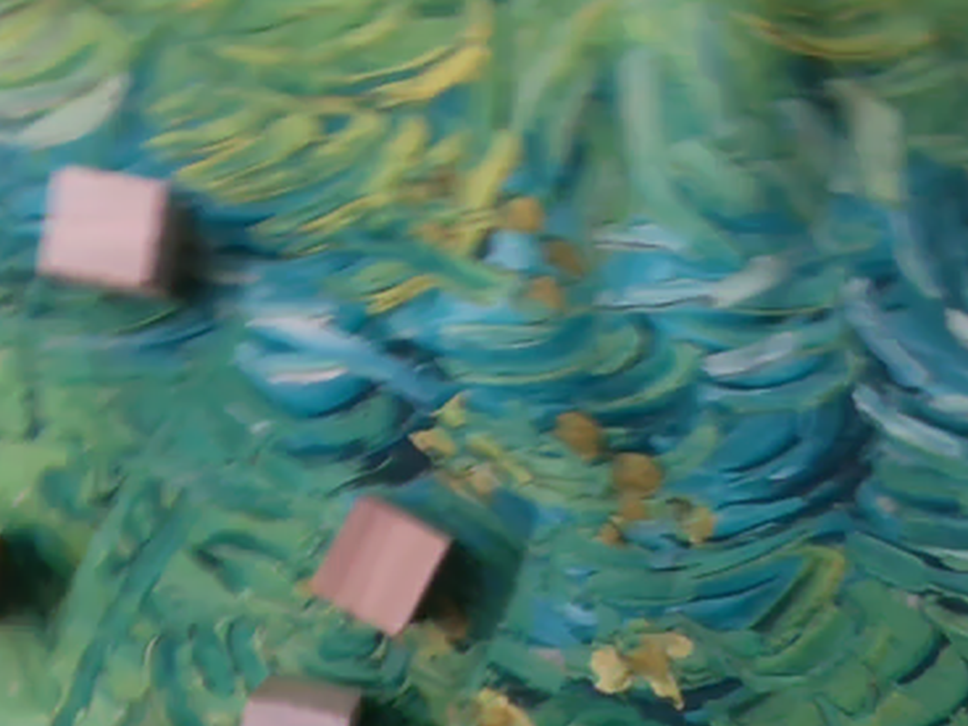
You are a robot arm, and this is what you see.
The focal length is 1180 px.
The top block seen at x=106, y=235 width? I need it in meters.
0.034 m.
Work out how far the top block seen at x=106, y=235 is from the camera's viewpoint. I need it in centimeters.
32.9 cm.
